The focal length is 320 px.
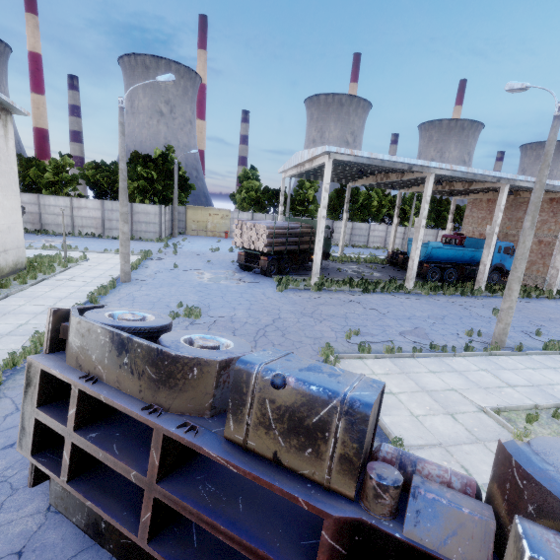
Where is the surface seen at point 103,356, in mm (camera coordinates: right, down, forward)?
(-2280, 989, 4147)

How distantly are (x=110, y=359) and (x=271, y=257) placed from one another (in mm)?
17267

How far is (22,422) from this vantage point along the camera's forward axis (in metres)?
4.58

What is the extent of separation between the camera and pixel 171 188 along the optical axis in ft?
130

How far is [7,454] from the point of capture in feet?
18.4

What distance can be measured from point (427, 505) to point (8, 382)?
924 cm

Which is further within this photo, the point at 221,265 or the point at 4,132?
the point at 221,265

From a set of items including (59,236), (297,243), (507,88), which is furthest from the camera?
(59,236)

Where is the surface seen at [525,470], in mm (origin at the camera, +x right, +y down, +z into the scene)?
(1779, 1384, 2205)

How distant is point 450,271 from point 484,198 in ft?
42.6

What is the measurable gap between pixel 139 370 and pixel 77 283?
1501 centimetres

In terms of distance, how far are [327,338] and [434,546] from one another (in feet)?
31.4

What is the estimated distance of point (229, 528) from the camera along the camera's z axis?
296 cm

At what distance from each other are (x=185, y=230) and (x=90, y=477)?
135 feet

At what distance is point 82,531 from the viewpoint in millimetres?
4401

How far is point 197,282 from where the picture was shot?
18494 mm

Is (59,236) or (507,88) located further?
(59,236)

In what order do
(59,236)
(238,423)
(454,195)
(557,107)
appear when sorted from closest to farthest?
(238,423) → (557,107) → (59,236) → (454,195)

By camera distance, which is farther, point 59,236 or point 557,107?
point 59,236

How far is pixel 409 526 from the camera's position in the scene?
2.40 m

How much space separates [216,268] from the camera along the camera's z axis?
22881 millimetres

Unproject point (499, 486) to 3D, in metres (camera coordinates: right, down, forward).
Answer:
(1.77, 1.67, 2.46)

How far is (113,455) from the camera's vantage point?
372 centimetres
